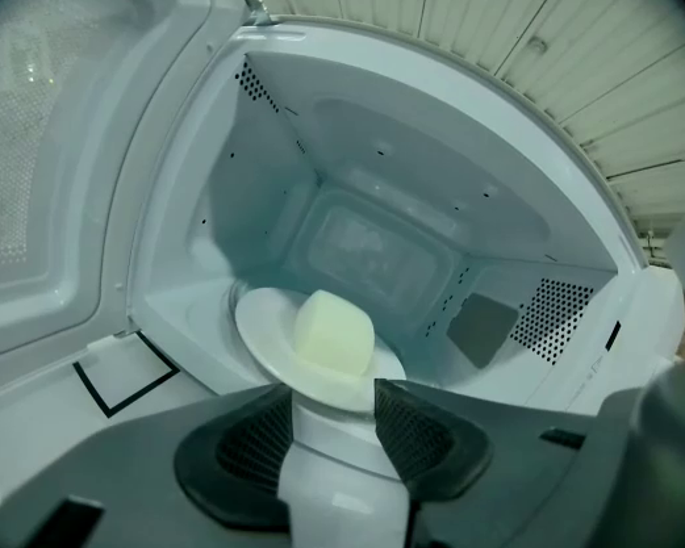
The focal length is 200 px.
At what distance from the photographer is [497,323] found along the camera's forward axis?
0.577 feet

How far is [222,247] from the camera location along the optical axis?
0.635 feet

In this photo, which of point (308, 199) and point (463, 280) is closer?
point (463, 280)

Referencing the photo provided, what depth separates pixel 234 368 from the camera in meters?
0.102

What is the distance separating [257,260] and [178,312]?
165 mm

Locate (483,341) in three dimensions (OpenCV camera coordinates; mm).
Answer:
(152, 70, 184)

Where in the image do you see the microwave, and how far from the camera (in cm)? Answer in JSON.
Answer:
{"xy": [438, 175], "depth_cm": 17.3}

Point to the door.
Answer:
(5,151)

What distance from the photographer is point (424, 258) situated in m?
0.341

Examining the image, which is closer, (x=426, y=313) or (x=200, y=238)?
(x=200, y=238)

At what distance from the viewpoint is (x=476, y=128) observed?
0.076 m

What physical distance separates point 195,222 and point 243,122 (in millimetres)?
87

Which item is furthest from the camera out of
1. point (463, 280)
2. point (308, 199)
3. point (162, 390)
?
point (308, 199)

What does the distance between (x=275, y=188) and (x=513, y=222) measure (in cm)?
27.4

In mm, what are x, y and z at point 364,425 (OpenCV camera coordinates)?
(14, 92, 102)

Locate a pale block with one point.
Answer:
[333,331]

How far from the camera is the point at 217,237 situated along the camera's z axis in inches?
7.20

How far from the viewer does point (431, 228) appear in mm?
295

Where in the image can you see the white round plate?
(260, 334)

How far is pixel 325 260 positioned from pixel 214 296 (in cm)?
22.6

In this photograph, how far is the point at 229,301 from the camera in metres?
0.156
